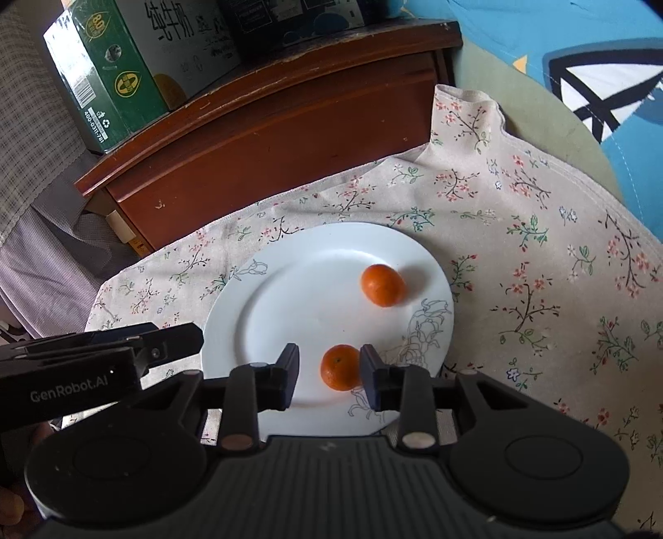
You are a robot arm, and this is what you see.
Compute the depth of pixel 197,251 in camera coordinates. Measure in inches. 14.5 inches
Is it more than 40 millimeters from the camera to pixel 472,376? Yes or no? yes
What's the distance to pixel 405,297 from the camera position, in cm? 22.8 centimeters
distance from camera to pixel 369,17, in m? 0.351 meters
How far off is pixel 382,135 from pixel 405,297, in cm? 20.5 centimeters
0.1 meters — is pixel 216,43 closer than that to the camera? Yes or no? no
